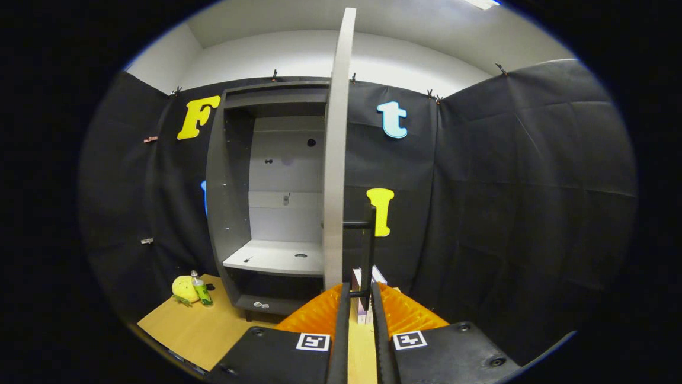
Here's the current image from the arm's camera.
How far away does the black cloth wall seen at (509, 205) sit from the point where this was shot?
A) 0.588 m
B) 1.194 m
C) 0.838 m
A
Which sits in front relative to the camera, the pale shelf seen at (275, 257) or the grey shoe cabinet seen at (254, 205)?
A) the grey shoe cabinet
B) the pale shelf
B
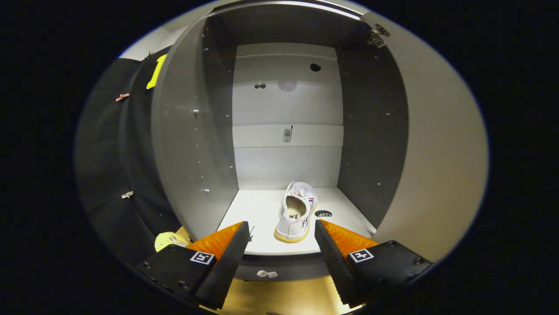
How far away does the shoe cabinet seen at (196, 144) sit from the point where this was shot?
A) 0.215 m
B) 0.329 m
A
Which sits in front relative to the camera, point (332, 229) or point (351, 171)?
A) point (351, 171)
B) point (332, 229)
B
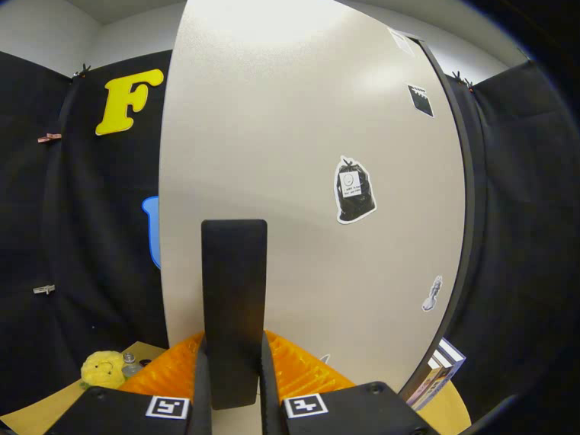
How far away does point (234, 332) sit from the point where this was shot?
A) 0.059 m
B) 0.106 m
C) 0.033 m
B
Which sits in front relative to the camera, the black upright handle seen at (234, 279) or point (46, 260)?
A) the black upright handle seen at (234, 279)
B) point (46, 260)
A
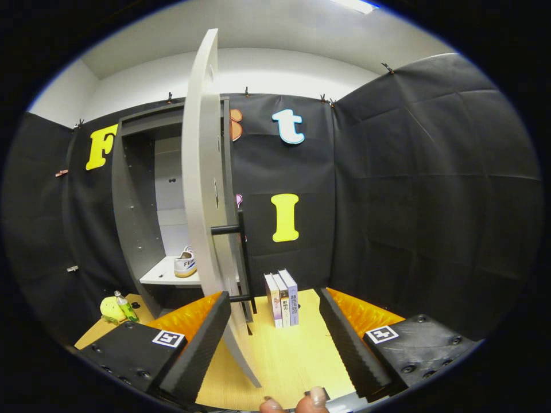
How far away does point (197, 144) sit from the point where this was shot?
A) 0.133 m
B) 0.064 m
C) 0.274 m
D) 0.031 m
A
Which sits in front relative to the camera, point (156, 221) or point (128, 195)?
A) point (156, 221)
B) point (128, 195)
B
